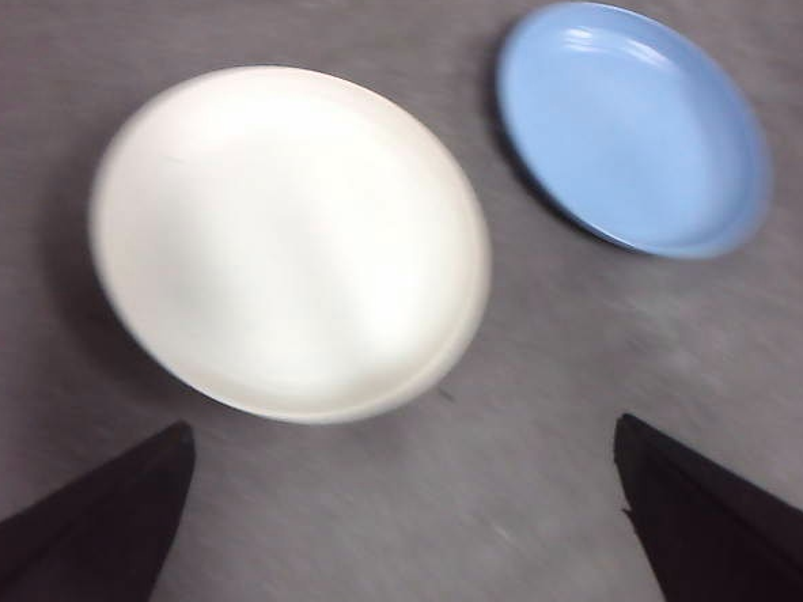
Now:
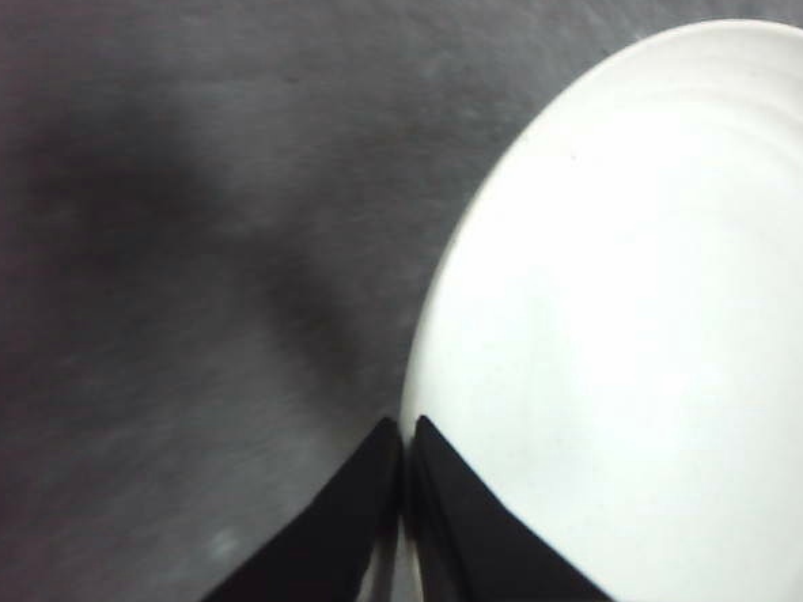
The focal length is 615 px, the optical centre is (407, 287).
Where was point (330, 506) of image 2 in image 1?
on the gripper
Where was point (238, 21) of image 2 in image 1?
out of view
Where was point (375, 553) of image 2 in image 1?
on the gripper
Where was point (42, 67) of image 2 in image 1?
out of view
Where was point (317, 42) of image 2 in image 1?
out of view
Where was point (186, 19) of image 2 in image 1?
out of view
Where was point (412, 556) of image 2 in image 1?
on the gripper
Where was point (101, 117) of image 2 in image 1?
out of view
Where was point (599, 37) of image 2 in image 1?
out of view
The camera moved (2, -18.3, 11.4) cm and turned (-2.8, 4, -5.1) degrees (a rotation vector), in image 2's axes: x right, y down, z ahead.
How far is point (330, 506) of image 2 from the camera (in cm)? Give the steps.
Match in image 1: it moves with the camera, so can't triangulate
Estimated depth ≈ 8.8 cm
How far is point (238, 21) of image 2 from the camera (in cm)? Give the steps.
Match in image 1: out of view, so can't triangulate
Estimated depth ≈ 32.8 cm
